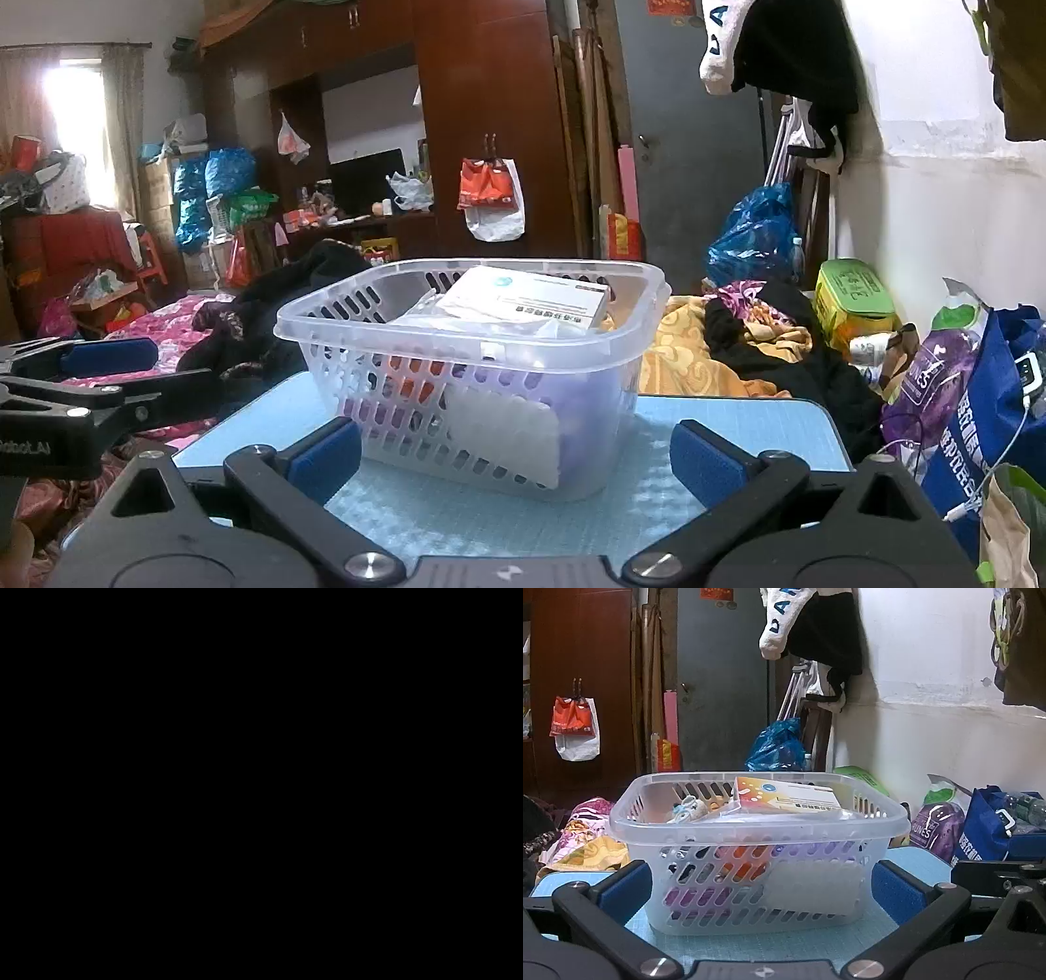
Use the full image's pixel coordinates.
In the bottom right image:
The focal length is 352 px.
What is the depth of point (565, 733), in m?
2.201
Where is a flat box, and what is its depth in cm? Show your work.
Pixel: (789, 800)
Edge pixels: (736, 791), (837, 800)
Apparent size = √((837 − 736)² + (800 − 791)²) = 101 px
Real size ≈ 12.3 cm
Distance from the camera = focal length × real size / apparent size = 352 × 12.3 / 101 = 42.9 cm
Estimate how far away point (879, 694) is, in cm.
138.6
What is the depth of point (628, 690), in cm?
230.6
